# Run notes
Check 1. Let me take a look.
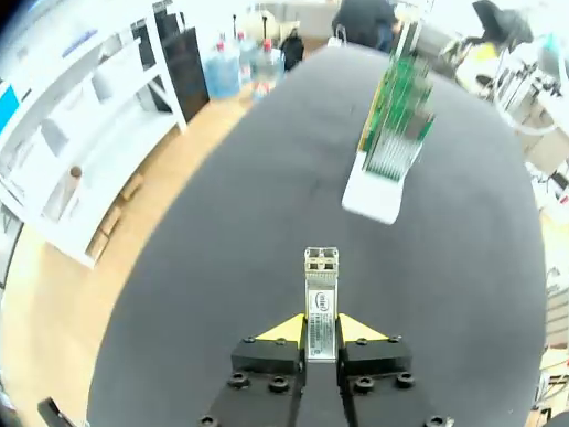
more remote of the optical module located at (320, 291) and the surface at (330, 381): the surface at (330, 381)
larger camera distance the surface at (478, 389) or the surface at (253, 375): the surface at (478, 389)
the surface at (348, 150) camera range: 36.1 cm
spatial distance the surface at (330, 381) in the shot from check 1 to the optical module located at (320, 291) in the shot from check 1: 16.2 cm
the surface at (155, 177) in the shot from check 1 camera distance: 134.1 cm
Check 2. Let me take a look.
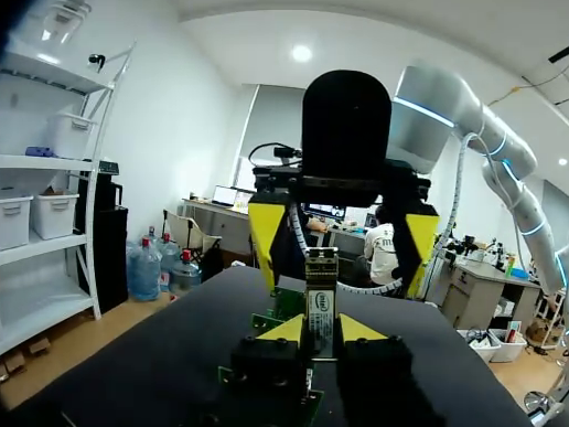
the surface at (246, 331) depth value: 38.5 cm
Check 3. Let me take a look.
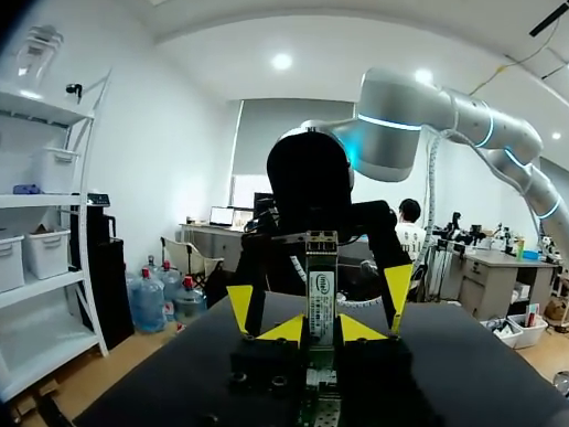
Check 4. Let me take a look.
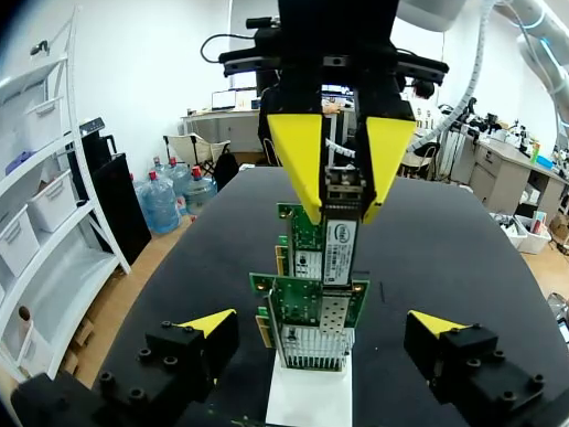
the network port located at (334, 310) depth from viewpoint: 11.9 cm
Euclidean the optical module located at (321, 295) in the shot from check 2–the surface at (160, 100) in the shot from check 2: 244.9 cm
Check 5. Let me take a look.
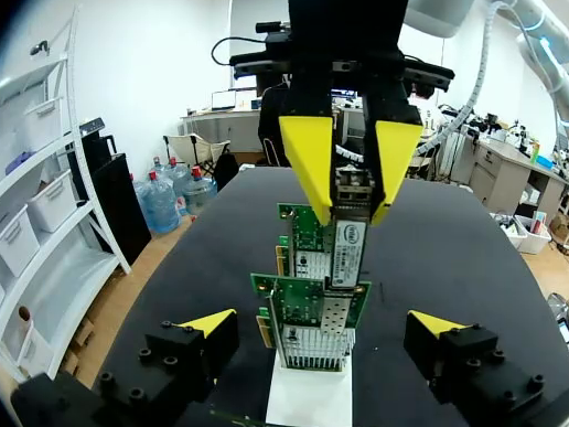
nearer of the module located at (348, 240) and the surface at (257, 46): the module located at (348, 240)
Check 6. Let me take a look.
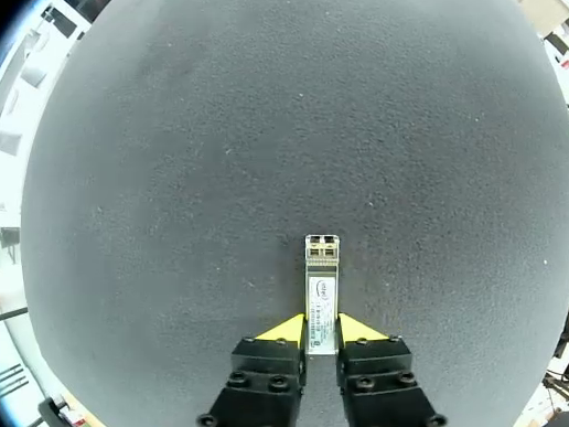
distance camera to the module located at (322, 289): 9.8 cm
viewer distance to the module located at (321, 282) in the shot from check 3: 10.3 cm
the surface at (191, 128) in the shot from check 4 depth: 259.1 cm
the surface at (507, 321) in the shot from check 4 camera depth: 18.6 cm
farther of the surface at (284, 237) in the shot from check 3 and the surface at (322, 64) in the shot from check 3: the surface at (322, 64) in the shot from check 3
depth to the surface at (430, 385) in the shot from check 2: 24.8 cm
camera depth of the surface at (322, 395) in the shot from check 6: 9.3 cm
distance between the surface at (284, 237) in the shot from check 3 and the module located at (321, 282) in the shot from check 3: 10.6 cm
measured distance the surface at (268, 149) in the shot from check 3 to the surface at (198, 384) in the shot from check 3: 314.6 cm
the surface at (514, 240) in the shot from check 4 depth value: 113.6 cm
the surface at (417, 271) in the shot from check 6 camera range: 9.2 cm
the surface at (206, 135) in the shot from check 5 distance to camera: 297.1 cm
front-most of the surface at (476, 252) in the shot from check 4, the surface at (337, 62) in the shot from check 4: the surface at (337, 62) in the shot from check 4
